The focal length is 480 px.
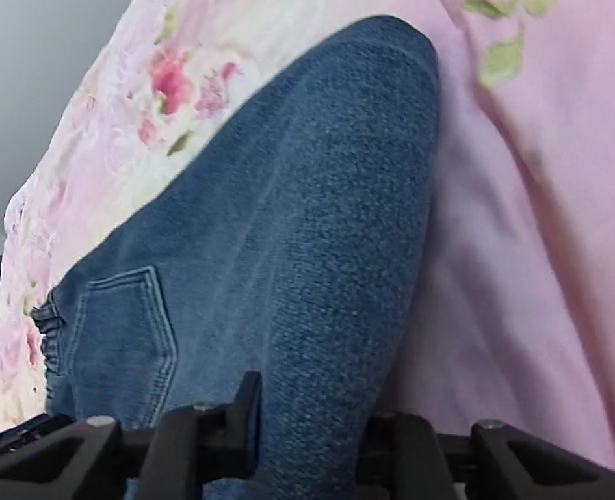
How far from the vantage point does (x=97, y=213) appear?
521 millimetres

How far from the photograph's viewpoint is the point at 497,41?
0.170 metres

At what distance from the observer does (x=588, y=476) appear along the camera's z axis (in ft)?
0.212

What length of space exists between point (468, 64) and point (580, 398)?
13.3 centimetres

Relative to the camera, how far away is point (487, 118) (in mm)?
169

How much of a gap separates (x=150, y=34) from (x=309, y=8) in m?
0.318

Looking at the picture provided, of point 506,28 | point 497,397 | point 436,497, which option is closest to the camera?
point 436,497

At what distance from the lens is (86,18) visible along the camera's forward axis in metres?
1.742

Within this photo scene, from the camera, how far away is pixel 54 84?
2016 millimetres

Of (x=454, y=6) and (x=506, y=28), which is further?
(x=454, y=6)

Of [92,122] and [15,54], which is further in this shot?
[15,54]

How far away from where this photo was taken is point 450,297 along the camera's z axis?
0.165 m

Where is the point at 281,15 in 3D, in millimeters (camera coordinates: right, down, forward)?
(-17, -158, 299)

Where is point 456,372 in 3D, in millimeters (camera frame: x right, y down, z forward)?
(51, 42, 157)

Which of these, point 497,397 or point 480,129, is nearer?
point 497,397

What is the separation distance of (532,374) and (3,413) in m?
1.057

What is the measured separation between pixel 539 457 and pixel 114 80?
0.659 meters

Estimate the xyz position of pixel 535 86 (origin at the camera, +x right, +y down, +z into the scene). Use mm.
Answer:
(81, -59, 152)

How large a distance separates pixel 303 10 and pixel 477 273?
0.210 metres

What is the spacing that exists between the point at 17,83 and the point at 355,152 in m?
2.421

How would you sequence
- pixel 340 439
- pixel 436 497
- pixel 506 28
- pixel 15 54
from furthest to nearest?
1. pixel 15 54
2. pixel 506 28
3. pixel 340 439
4. pixel 436 497

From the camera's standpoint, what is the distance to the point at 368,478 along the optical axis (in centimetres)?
9.1

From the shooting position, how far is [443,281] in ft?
0.556
